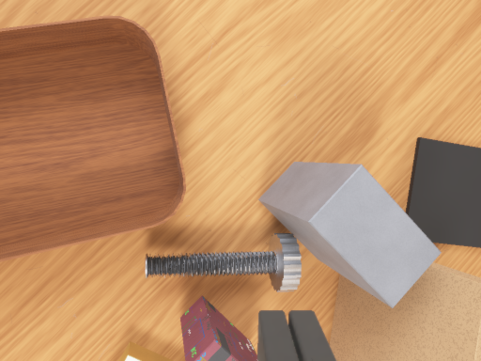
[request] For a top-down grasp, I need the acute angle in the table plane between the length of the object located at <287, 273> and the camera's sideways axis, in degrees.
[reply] 2
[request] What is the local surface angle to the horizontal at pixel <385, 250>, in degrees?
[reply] 0
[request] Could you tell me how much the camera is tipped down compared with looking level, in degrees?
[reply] 78
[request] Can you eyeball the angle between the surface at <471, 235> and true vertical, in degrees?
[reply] 90
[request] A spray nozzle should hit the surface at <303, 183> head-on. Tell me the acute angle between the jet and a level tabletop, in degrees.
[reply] 0
